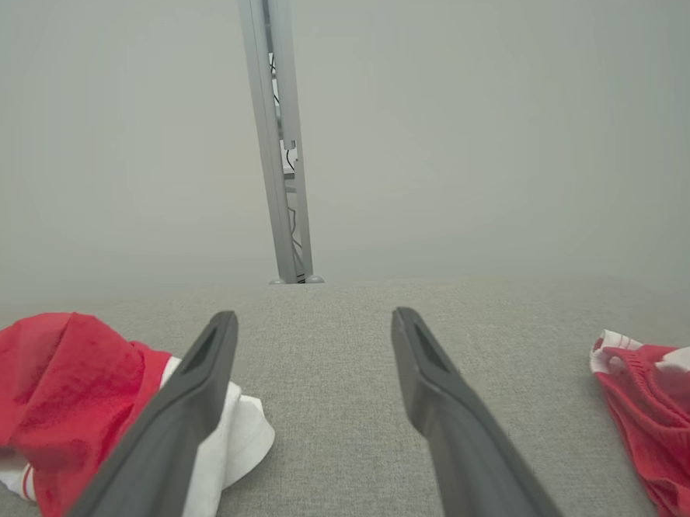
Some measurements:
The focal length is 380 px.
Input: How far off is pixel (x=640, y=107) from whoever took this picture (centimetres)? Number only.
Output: 63.7
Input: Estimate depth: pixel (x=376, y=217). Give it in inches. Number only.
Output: 28.4
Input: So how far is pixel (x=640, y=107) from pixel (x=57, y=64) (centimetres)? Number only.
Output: 94.0
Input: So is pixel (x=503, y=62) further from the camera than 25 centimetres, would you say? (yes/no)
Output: Yes
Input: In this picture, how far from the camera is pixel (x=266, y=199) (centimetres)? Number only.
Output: 70.9
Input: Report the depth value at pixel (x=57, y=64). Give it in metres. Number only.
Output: 0.612
